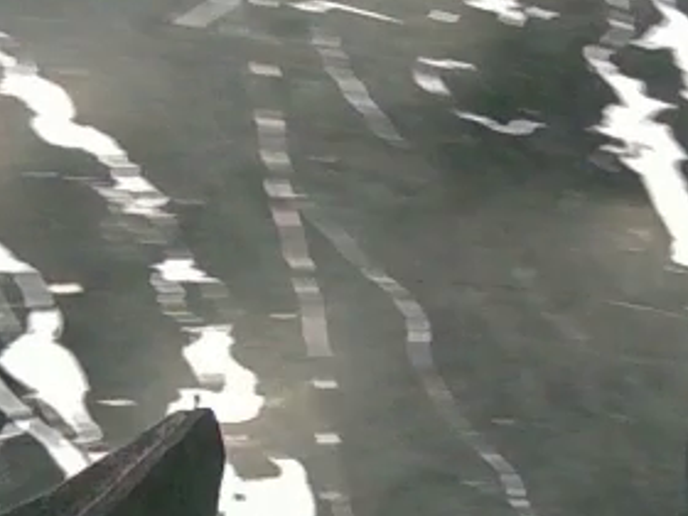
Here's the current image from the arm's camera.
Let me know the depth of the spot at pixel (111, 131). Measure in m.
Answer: 0.223
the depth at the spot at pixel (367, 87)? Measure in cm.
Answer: 20.4
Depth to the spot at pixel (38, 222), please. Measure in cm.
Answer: 23.6
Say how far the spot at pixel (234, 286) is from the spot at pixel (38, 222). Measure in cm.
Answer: 4.5
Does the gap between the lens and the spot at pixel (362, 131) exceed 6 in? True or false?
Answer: true
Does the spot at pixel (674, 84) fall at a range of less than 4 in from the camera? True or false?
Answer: false
